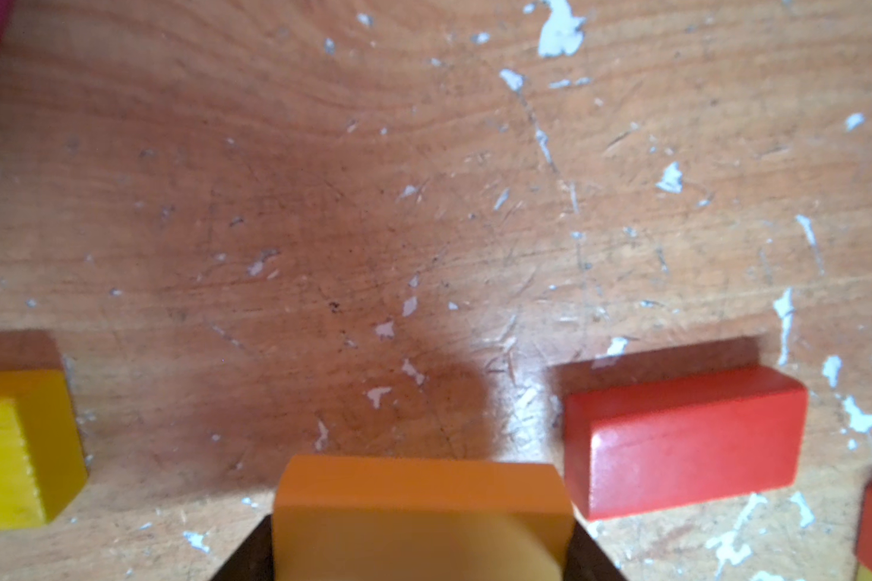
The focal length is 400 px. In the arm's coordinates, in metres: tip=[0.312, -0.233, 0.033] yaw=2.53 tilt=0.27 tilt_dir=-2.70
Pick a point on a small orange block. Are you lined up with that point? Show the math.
Small orange block: at (417, 535)
Spot straight below the gripper: (418, 532)
Error right in the picture ≈ -0.002 m
Error up in the picture ≈ 0.011 m
Picture right, in the arm's axes = (cos(yaw), sin(yaw)) = (cos(2.53), sin(2.53)) = (-0.819, 0.574)
Picture up, in the arm's axes = (-sin(yaw), cos(yaw)) = (-0.574, -0.819)
Move = error right · picture right + error up · picture up = -0.002 · (-0.819, 0.574) + 0.011 · (-0.574, -0.819) = (-0.005, -0.010) m
New position = tip + move = (0.312, -0.233) + (-0.005, -0.010) = (0.307, -0.243) m
Distance to move = √((-0.005)² + (-0.010)²) = 0.011 m
Lined up (within 0.02 m)? 0.011 < 0.02, so yes
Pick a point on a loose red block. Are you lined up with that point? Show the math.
Loose red block: at (683, 440)
Spot straight below the gripper: (418, 532)
Error right in the picture ≈ 0.069 m
Error up in the picture ≈ 0.017 m
Picture right, in the arm's axes = (cos(yaw), sin(yaw)) = (cos(2.53), sin(2.53)) = (-0.819, 0.574)
Picture up, in the arm's axes = (-sin(yaw), cos(yaw)) = (-0.574, -0.819)
Move = error right · picture right + error up · picture up = 0.069 · (-0.819, 0.574) + 0.017 · (-0.574, -0.819) = (-0.066, 0.026) m
New position = tip + move = (0.312, -0.233) + (-0.066, 0.026) = (0.246, -0.207) m
Distance to move = √((-0.066)² + 0.026²) = 0.071 m
Lined up (within 0.02 m)? 0.071 ≥ 0.02, so no
